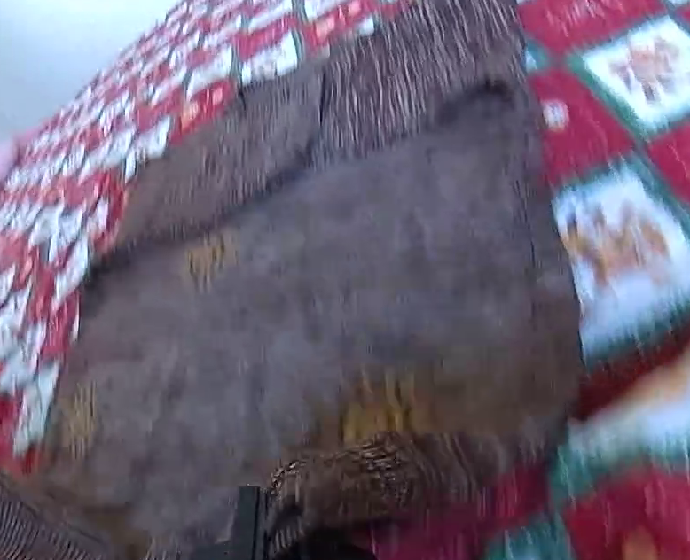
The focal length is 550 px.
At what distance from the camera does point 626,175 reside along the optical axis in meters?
0.24

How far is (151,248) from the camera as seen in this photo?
0.47 meters

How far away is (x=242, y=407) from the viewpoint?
0.970 feet

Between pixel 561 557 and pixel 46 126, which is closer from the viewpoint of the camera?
pixel 561 557

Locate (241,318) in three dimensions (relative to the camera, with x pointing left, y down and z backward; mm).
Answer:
(65, 24, -338)

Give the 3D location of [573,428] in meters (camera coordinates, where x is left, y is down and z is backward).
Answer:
(-0.086, 0.052, -0.185)

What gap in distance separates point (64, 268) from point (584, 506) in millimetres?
645

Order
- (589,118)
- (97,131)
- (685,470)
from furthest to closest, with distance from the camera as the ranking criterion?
(97,131)
(589,118)
(685,470)

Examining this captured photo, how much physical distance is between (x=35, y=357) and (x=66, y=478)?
0.713 feet

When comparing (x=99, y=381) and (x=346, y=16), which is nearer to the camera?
(x=99, y=381)

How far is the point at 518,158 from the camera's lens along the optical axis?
0.28m

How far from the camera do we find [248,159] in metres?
0.45

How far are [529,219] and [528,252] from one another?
20mm

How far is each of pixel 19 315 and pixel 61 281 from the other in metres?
0.10

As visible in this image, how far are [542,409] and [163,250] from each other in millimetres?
350

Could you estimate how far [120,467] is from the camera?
0.32 m

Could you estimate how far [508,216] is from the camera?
0.27 metres

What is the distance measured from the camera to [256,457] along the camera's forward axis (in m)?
0.27

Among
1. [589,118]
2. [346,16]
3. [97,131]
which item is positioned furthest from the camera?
[97,131]

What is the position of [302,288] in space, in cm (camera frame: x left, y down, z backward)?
(2.5, 0.5, -32.4)

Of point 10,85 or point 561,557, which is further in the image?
point 10,85

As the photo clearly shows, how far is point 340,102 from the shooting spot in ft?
1.36

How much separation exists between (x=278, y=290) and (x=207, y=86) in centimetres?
43.7
